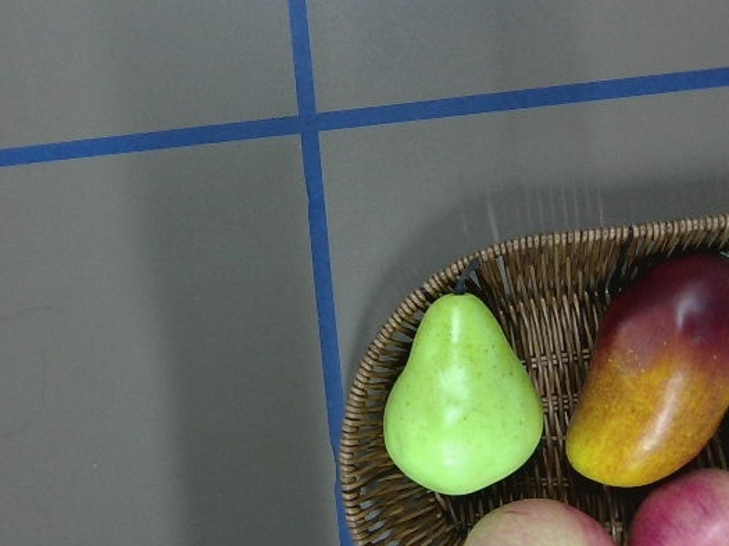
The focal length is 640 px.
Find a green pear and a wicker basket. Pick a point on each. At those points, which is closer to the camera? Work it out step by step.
Green pear: at (464, 409), depth ≈ 28.6 cm
Wicker basket: at (547, 286), depth ≈ 33.8 cm
Depths: 28.6 < 33.8
Closer: green pear
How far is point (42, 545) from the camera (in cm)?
38.0
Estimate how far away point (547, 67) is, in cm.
34.9
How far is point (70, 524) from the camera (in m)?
0.38
